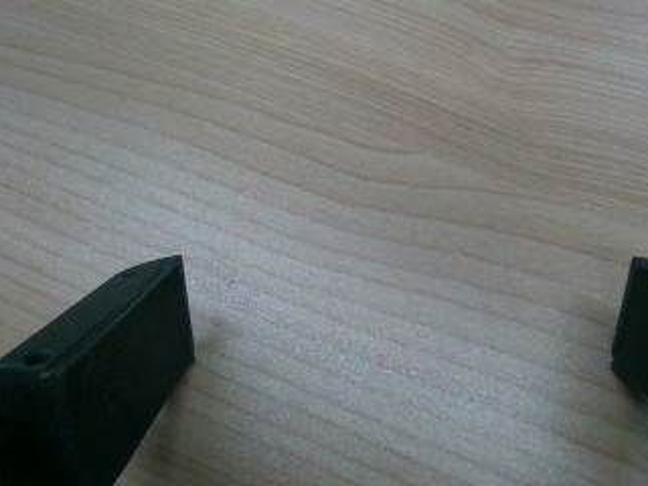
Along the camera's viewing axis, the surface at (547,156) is 115 mm out.
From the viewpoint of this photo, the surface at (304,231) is 112 mm away.
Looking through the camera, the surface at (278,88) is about 133 mm away.
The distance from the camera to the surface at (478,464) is 86 mm.
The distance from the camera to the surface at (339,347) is 99 mm.
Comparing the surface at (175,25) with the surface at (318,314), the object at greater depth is the surface at (175,25).
